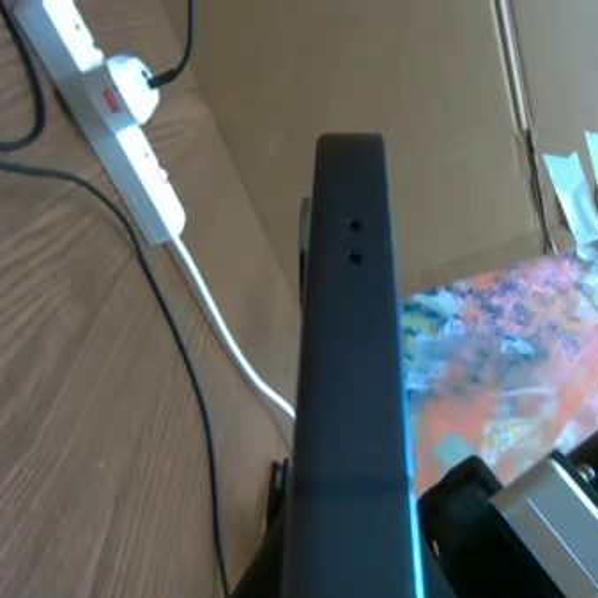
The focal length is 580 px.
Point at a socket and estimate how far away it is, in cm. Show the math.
Pixel: (108, 94)
Opposite edges: (82, 128), (149, 88)
Size in pixels = √((149 − 82)² + (128 − 88)²) = 78 px
Real size ≈ 6.2 cm
Depth = focal length × real size / size in pixels = 580 × 6.2 / 78 = 46.1 cm
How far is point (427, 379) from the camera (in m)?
1.133
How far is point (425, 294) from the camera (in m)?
1.037
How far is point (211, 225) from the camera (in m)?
0.692
